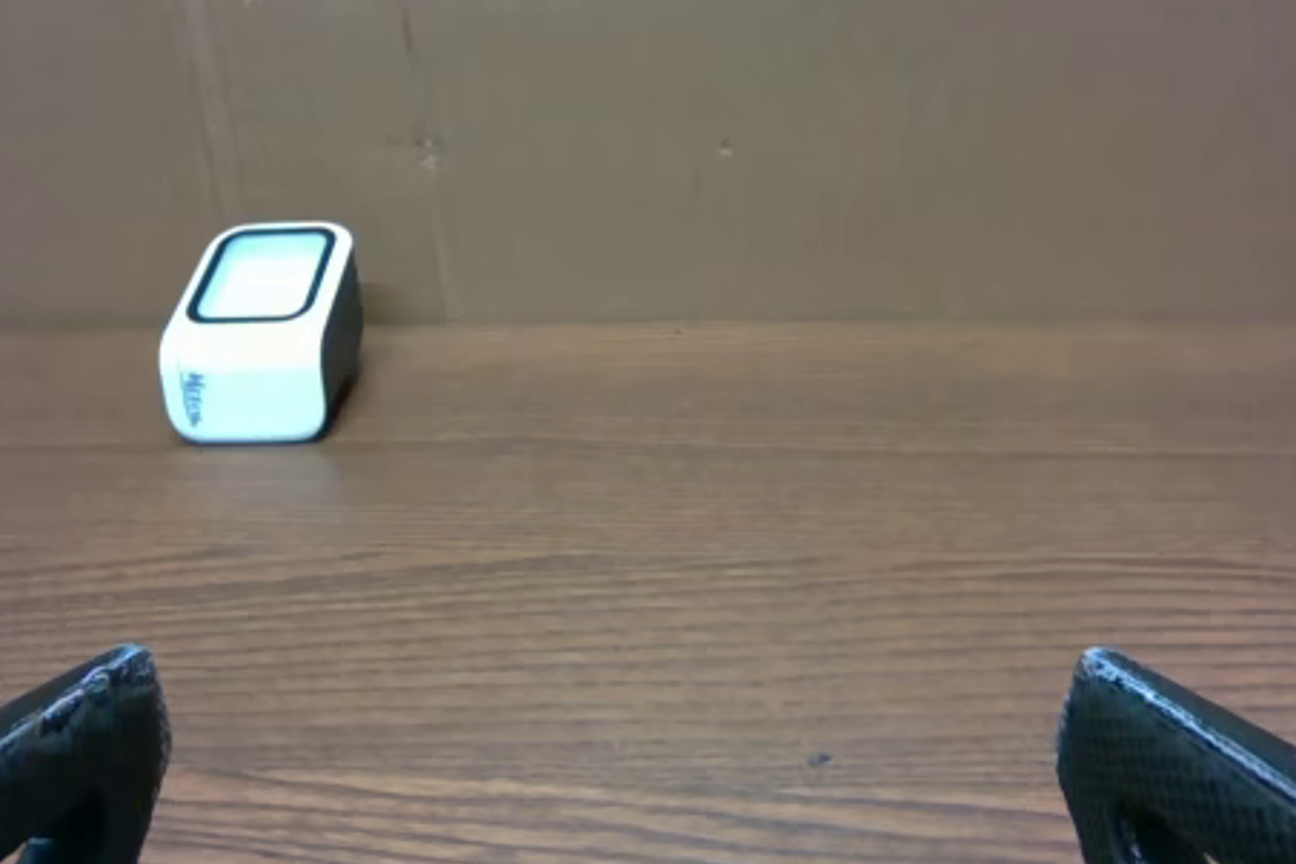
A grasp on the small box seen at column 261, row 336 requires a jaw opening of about 11 centimetres.
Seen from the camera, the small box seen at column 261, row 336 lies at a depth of 50 centimetres.
